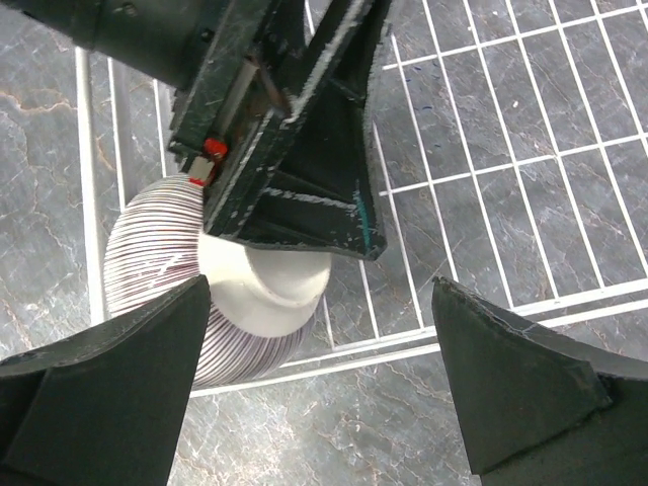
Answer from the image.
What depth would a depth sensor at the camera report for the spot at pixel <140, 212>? 6.6 inches
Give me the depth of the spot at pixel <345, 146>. 5.6 inches
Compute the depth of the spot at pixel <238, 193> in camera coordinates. 4.9 inches
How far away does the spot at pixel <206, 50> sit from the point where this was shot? 5.2 inches
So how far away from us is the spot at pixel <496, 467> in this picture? 3.8 inches
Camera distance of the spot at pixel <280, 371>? 10.6 inches
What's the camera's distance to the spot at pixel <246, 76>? 5.4 inches
